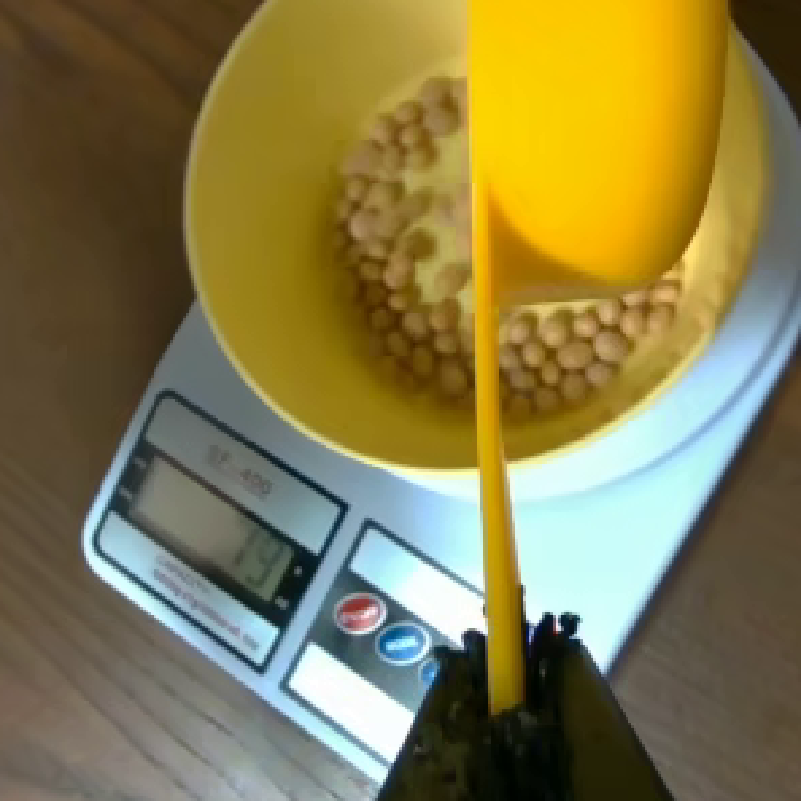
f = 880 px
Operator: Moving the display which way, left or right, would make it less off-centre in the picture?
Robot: Right.
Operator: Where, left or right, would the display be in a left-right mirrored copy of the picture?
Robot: Right.
